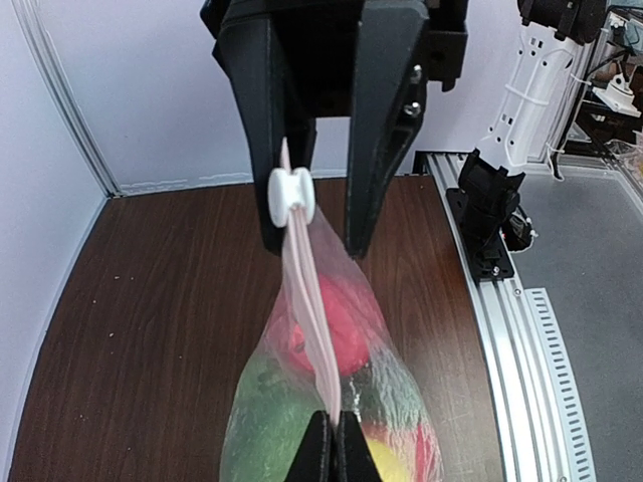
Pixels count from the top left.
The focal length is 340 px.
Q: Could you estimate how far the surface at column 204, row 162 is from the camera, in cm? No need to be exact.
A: About 67 cm.
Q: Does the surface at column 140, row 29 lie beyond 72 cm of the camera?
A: No.
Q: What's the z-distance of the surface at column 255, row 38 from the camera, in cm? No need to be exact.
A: Roughly 9 cm.
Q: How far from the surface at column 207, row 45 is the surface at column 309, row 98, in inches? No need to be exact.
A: Roughly 19 in.
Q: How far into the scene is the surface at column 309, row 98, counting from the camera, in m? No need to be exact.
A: It's 0.14 m away.
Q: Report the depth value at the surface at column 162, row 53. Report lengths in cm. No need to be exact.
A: Its depth is about 48 cm.
